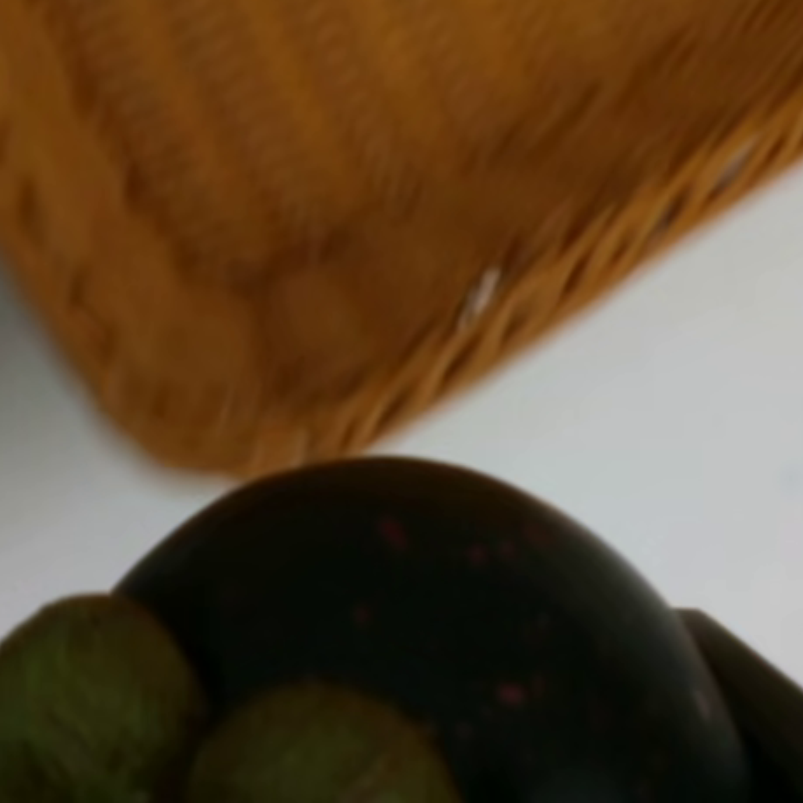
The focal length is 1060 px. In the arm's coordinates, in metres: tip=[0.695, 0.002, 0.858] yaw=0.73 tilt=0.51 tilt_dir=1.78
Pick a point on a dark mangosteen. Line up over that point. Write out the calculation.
Dark mangosteen: at (448, 620)
Where the gripper would land: (370, 647)
Offset right in the picture ~ -0.006 m, after correcting for the viewing angle (in raw pixels, the point is right of the landing spot)
Offset up in the picture ~ 0.011 m
Picture right, in the arm's axes = (cos(yaw), sin(yaw)) = (cos(0.73), sin(0.73)) = (0.745, 0.667)
Picture up, in the arm's axes = (-sin(yaw), cos(yaw)) = (-0.667, 0.745)
Move = offset right * picture right + offset up * picture up = -0.006 * (0.745, 0.667) + 0.011 * (-0.667, 0.745) = (-0.012, 0.004) m
Goal = tip + move = (0.695, 0.002) + (-0.012, 0.004) = (0.683, 0.006) m
Length of the move = sqrt((-0.012)**2 + 0.004**2) = 0.013 m
Lined up before moving (within 0.02 m)? 0.013 < 0.02, so yes
